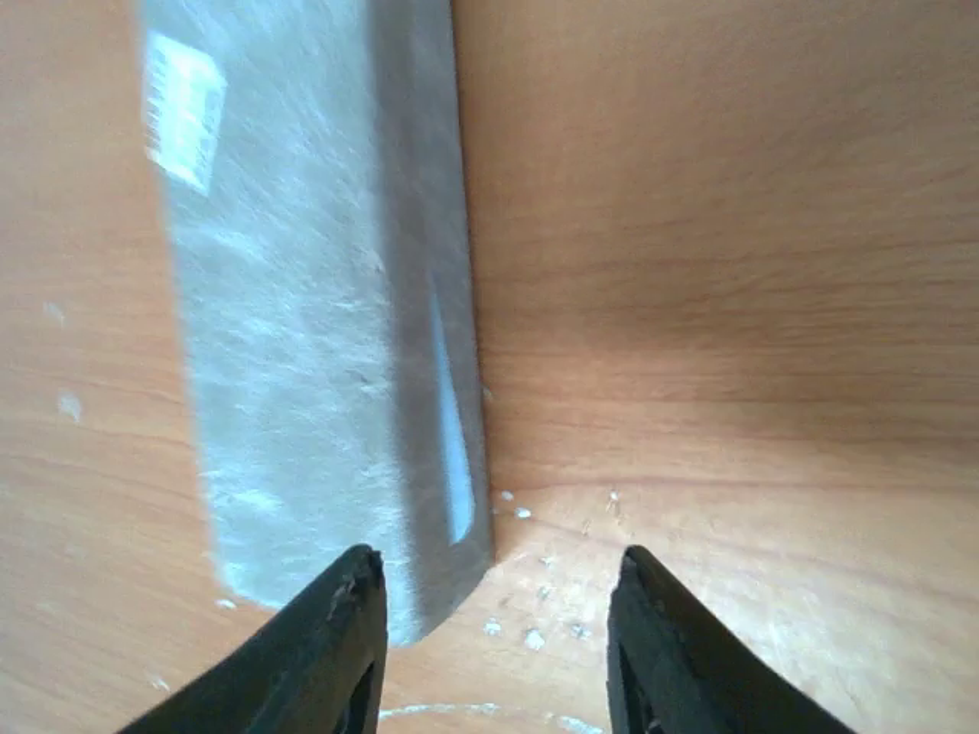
Looking down the gripper's axis, the fingertips are behind the white sticker by 0.070 meters.
In the tool frame, the up-or-down offset from the tool line to the white sticker is 0.068 meters up.
With the gripper as reference, the white sticker sits to the left.
